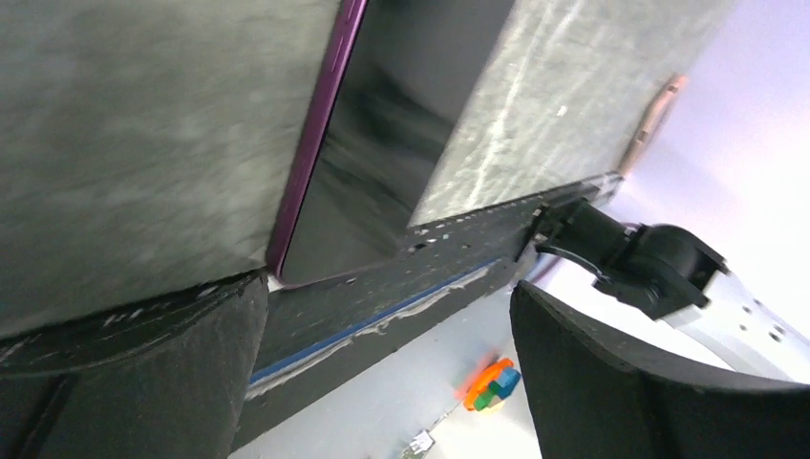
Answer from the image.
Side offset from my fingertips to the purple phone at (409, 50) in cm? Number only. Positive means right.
0.7
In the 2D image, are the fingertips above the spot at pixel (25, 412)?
yes
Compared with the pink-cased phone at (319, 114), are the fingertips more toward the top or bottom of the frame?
bottom
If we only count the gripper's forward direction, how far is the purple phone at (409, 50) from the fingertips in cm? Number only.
4.8
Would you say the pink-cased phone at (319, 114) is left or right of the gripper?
left
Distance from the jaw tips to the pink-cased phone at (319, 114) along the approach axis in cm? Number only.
2.3
